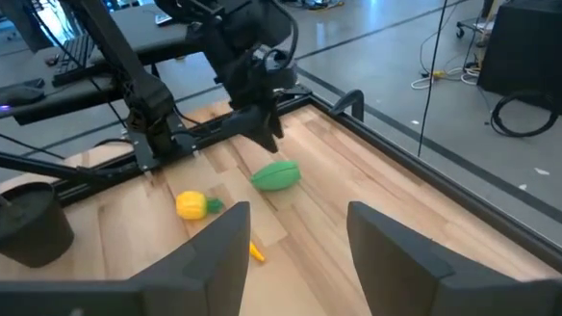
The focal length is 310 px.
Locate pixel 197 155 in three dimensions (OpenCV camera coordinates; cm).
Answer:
(-18.1, -0.5, 67.4)

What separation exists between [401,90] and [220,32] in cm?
230.6

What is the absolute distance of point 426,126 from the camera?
2056 mm

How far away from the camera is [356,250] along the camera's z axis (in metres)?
0.10

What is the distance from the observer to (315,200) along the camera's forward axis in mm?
539

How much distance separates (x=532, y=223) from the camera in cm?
141.5

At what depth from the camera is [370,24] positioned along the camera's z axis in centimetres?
363.8

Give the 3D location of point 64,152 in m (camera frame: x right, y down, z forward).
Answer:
(-1.643, -0.041, 2.311)

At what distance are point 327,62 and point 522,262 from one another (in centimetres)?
280.8

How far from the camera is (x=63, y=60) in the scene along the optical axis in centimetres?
103.2

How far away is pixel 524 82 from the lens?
2.04 metres

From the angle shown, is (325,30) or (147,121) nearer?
(147,121)

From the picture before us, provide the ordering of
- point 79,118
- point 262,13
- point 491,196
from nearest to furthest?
point 262,13, point 491,196, point 79,118

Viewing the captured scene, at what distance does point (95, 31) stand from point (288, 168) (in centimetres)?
39.8

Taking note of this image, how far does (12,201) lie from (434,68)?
9.440ft

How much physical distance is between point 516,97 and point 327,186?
2.04 m

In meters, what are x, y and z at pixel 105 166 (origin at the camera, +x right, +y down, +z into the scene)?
(-0.374, 0.017, 0.652)

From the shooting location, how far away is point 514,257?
422 mm

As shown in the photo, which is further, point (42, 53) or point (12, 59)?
point (12, 59)

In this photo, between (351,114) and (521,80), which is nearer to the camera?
(351,114)

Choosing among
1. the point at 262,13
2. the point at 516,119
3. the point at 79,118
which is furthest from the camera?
the point at 79,118

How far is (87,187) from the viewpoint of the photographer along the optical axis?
0.61 meters

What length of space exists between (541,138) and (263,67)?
81.84 inches
